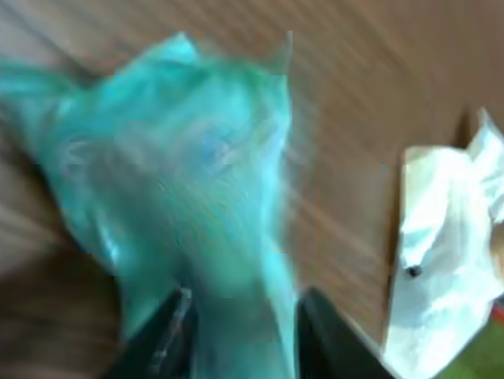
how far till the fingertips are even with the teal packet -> roughly 37 millimetres
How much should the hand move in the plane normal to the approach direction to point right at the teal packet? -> left 24 millimetres, up 22 millimetres
